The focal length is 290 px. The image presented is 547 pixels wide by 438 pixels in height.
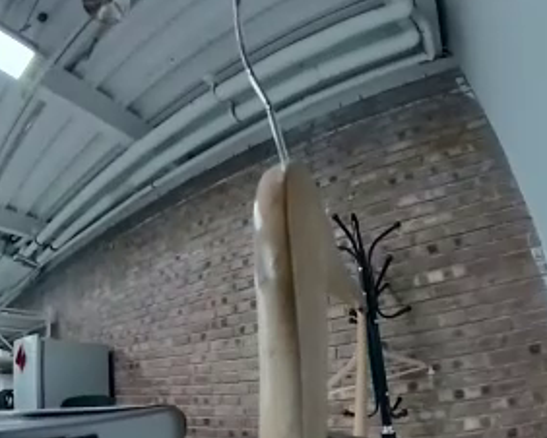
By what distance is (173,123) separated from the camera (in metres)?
1.572

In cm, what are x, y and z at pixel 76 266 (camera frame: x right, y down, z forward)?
(-197.4, 38.8, 267.5)

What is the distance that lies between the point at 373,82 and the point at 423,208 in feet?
2.674

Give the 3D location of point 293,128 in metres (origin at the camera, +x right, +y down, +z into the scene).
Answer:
(0.111, -0.520, 1.712)

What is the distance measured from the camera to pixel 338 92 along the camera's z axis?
1469 millimetres

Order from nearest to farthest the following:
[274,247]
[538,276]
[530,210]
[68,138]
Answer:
[274,247] < [538,276] < [530,210] < [68,138]

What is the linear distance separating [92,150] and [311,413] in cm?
259.9

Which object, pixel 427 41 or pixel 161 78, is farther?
pixel 161 78

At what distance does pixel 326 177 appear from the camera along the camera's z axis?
4.793 feet

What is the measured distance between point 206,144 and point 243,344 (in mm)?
1177

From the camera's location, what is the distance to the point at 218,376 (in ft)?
4.417

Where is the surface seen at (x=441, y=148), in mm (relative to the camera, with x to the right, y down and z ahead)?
(727, -342, 1204)

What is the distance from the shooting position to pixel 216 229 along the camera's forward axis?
1729 mm

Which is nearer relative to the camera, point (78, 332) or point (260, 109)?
point (260, 109)

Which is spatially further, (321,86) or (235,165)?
(235,165)

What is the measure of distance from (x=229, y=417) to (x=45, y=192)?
2640 millimetres

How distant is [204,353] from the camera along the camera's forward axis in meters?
1.444

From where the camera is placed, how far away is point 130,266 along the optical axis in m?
2.094

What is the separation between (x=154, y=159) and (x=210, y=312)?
101.0cm

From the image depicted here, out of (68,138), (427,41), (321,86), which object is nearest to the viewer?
(427,41)

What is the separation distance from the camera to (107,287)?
219.9 cm

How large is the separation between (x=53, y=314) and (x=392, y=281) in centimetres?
337.7

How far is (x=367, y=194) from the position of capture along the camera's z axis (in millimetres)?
1305
